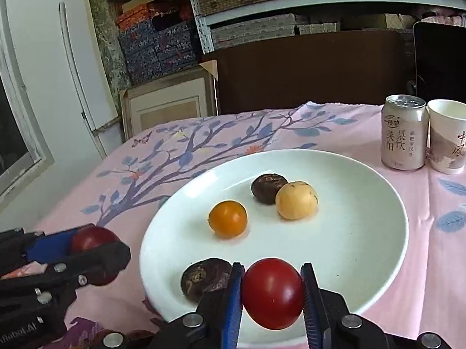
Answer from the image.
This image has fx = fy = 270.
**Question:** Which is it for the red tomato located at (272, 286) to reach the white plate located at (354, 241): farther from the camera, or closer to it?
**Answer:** farther

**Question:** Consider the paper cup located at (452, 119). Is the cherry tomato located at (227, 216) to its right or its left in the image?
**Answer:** left

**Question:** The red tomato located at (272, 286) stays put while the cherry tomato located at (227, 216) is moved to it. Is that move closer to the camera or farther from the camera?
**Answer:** closer

